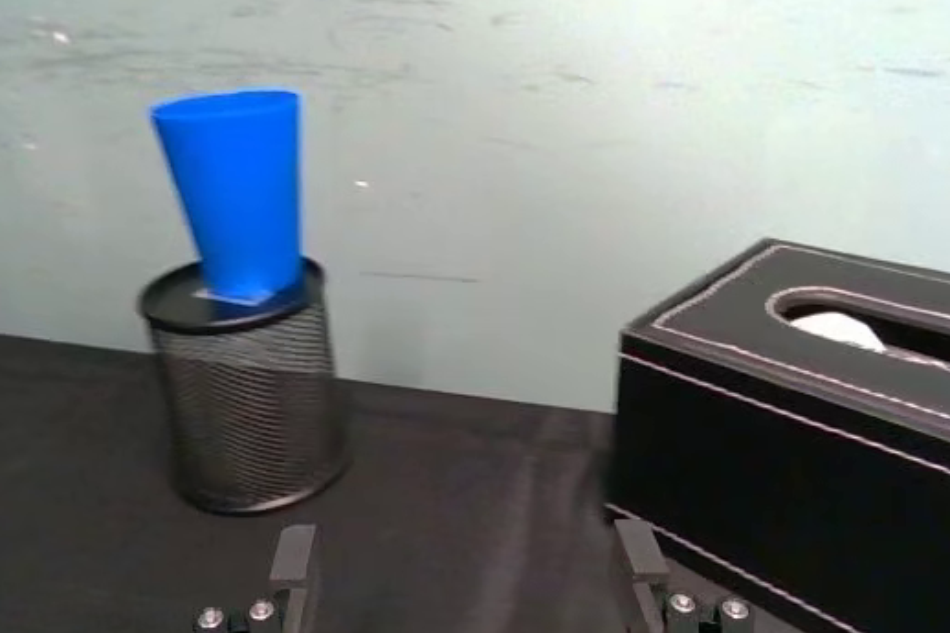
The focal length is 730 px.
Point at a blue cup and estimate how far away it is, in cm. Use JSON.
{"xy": [231, 144], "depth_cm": 28.4}
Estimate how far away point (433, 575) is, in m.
0.29
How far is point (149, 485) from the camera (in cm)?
35.5
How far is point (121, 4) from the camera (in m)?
0.67
